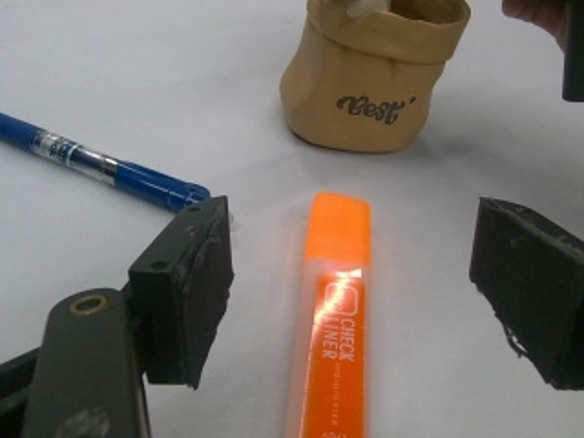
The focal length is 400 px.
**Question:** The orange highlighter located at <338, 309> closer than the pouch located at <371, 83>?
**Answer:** yes

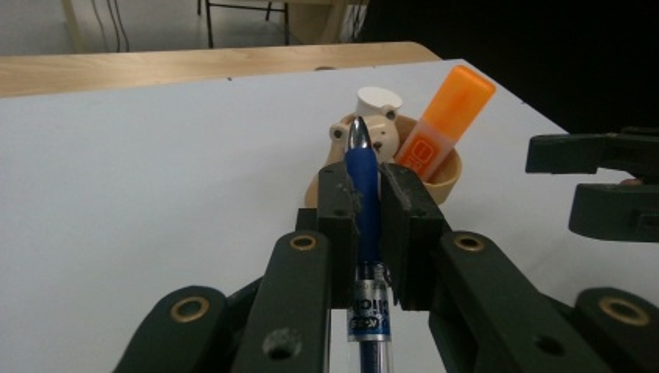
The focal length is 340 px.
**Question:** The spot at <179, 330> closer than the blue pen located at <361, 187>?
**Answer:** yes

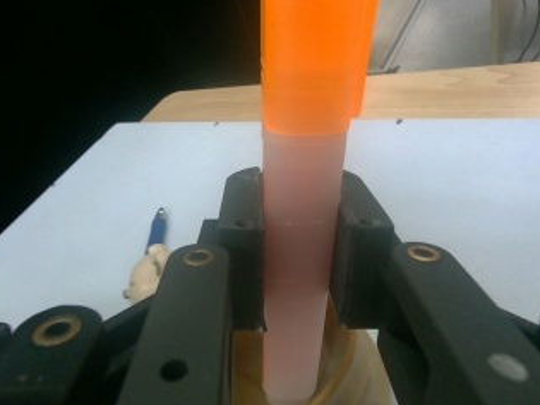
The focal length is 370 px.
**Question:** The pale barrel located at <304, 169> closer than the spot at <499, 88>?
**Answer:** yes

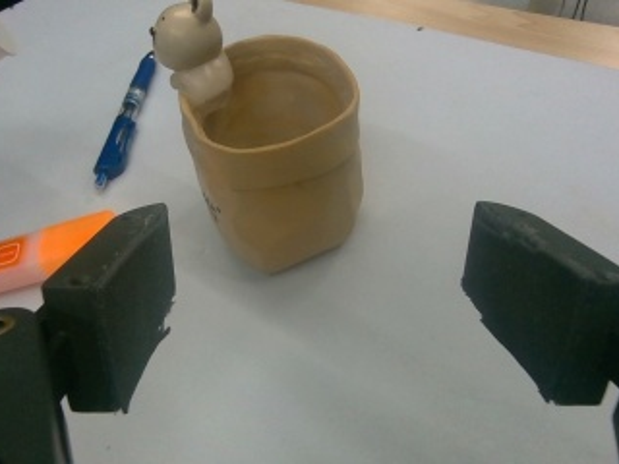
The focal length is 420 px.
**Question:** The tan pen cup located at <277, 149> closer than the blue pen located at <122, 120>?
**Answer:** yes

